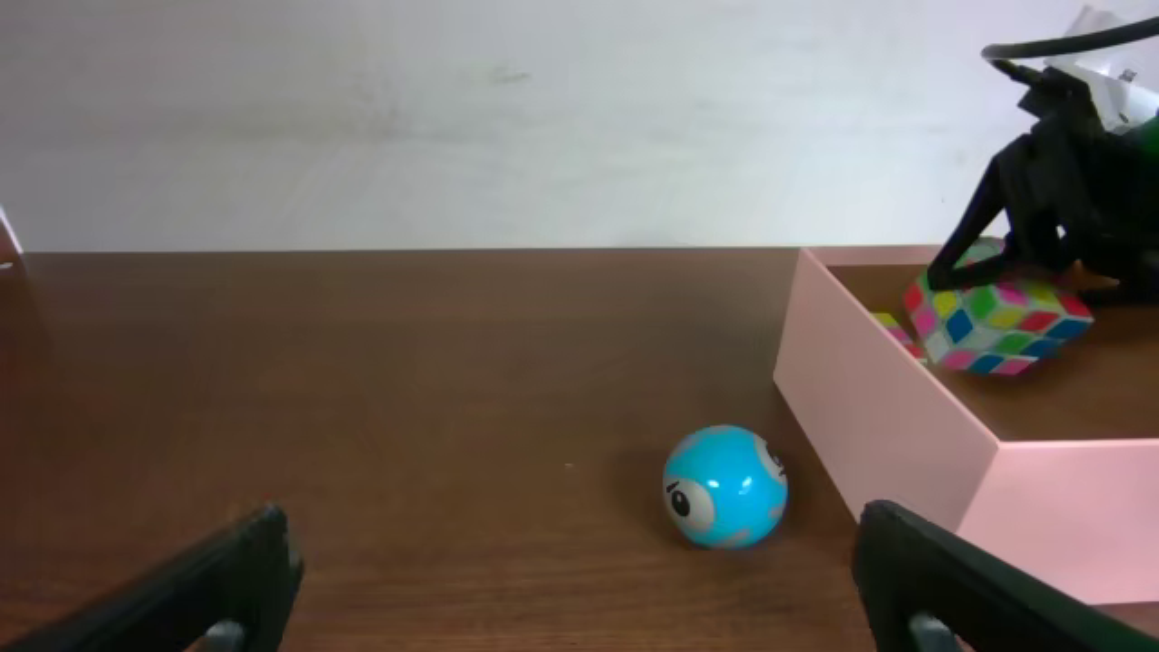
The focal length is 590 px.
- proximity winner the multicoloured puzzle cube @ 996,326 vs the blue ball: the blue ball
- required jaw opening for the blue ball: 6 cm
